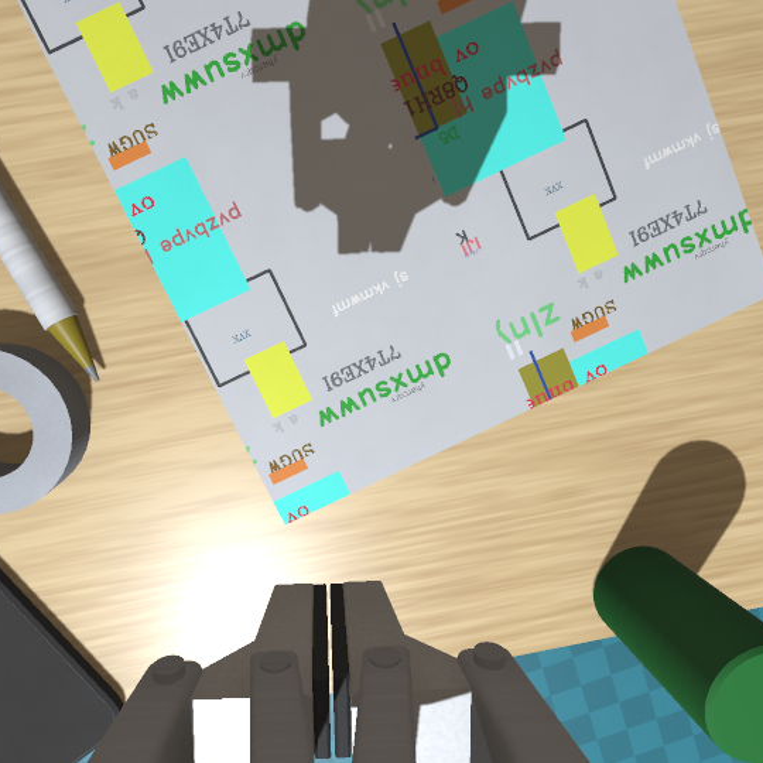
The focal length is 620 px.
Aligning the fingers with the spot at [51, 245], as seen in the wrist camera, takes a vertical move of 2.9 inches up.
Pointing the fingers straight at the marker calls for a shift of 4.0 inches to the left and 2.8 inches up.
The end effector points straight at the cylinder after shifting 4.6 inches to the right and 1.9 inches down.
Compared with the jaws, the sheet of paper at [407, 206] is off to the right.
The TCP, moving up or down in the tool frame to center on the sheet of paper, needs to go 3.5 inches up.
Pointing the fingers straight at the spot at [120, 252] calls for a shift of 2.9 inches to the left and 2.8 inches up.
